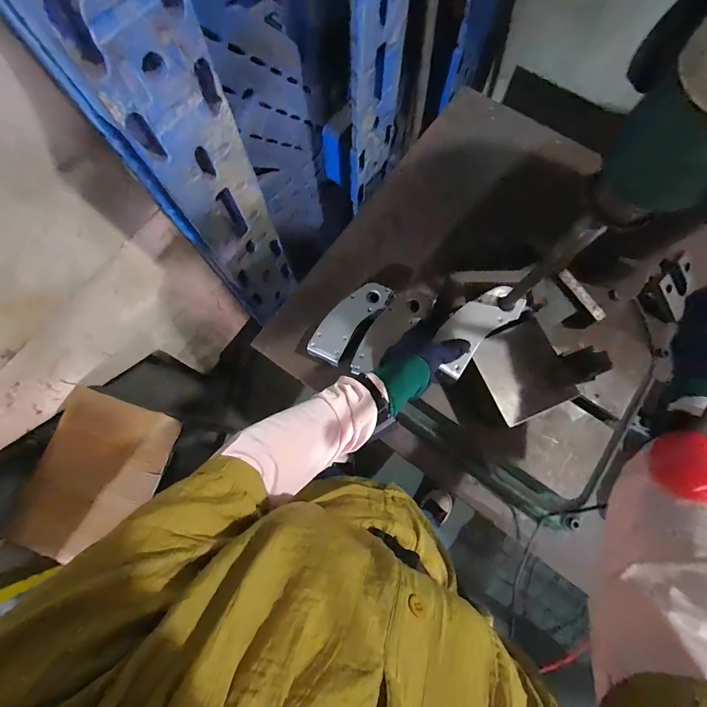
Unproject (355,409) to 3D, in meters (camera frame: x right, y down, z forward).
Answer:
(0.002, 0.065, 0.403)

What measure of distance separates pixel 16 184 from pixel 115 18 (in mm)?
309

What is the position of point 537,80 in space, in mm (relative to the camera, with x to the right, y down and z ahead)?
(600, -888, 1127)

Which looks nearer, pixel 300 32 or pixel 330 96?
pixel 300 32

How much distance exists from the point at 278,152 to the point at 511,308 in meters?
0.632

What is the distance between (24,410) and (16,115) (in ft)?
1.794

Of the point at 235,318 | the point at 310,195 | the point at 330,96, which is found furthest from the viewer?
the point at 235,318

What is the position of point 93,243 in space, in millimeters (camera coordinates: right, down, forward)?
(-478, -202, 637)

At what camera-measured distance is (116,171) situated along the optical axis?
0.614 m

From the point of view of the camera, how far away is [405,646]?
0.675 ft

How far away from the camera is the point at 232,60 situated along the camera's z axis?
561 mm

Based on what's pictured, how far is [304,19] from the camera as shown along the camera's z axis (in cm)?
62.6

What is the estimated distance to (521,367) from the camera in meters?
0.500

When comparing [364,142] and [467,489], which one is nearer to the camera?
[467,489]

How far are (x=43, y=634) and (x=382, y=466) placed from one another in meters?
1.217

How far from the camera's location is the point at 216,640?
0.577 feet

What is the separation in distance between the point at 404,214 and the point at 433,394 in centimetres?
36.9

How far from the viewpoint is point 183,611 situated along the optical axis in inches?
7.55

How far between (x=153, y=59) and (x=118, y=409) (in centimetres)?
68.7

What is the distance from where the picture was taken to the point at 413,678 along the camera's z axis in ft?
0.635

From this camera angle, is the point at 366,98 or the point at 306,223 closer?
the point at 366,98

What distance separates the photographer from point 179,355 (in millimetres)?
1059

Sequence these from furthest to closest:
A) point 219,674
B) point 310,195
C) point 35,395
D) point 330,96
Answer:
point 310,195 > point 330,96 > point 35,395 > point 219,674
